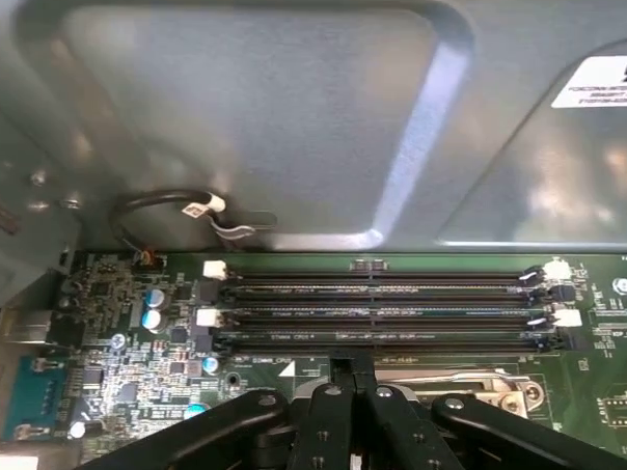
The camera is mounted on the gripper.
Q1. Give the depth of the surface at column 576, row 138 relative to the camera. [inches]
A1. About 4.4 in from the camera.

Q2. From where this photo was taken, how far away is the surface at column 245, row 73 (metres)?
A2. Around 0.094 m.

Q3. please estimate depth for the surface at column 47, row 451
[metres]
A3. Approximately 0.142 m.

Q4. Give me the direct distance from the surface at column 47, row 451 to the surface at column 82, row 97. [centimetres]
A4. About 12.3 cm apart.

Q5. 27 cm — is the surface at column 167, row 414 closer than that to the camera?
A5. yes

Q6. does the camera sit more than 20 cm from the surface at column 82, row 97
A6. no

